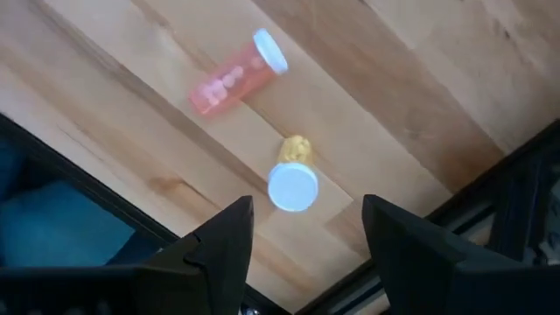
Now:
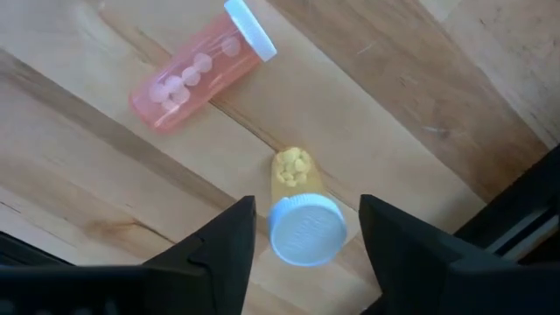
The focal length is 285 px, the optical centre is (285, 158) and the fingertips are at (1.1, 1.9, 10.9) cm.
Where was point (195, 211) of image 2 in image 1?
[223, 177]
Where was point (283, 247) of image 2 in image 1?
[276, 194]
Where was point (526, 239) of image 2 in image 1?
[479, 225]
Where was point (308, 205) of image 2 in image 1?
[293, 167]
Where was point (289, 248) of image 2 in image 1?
[278, 196]
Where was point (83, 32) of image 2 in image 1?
[162, 48]
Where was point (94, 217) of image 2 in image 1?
[155, 175]
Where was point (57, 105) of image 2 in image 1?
[140, 94]
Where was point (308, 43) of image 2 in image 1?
[313, 62]
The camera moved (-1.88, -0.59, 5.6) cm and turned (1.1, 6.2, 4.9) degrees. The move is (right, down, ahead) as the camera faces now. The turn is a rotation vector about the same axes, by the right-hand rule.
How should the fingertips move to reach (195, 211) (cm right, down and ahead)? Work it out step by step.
In image 1: (223, 177)
Lens distortion: small
With the camera's turn undone = (223, 177) rotated by (-1.1, -6.2, -4.9) degrees = (192, 190)
Shift in y = 190 - 211 = -21 px
Pixels from centre = 190 - 158 = 32 px
Depth = (focal length × move down - pixels from centre × move ahead) / shift = (285 × (-0.59) - 32 × 5.6) / (-21) = (-168.15 - 179.2) / (-21) = -347.35 / (-21) = 16.5 cm
Right of the camera = (x - centre x) × depth / focal length = (195 - 285) × 16.5 / 285 = -5.2 cm
Down from the camera = (y - centre y) × depth / focal length = (211 - 158) × 16.5 / 285 = 3.1 cm
From the fingertips = (right, down, depth) - fingertips = (-5.2, 3.1, 16.5) - (1.1, 1.9, 10.9) = (-6.3, 1.2, 5.6) cm
Between the fingers? no
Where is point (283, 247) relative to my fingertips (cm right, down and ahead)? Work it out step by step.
In image 1: (276, 194)
Lens distortion: small
With the camera's turn undone = (276, 194) rotated by (-1.1, -6.2, -4.9) degrees = (248, 202)
Shift in y = 202 - 247 = -45 px
Pixels from centre = 202 - 158 = 44 px
Depth = (focal length × move down - pixels from centre × move ahead) / shift = (285 × (-0.59) - 44 × 5.6) / (-45) = (-168.15 - 246.4) / (-45) = -414.55 / (-45) = 9.2 cm
Right of the camera = (x - centre x) × depth / focal length = (283 - 285) × 9.2 / 285 = -0.1 cm
Down from the camera = (y - centre y) × depth / focal length = (247 - 158) × 9.2 / 285 = 2.9 cm
From the fingertips = (right, down, depth) - fingertips = (-0.1, 2.9, 9.2) - (1.1, 1.9, 10.9) = (-1.2, 1.0, -1.7) cm
Between the fingers? yes
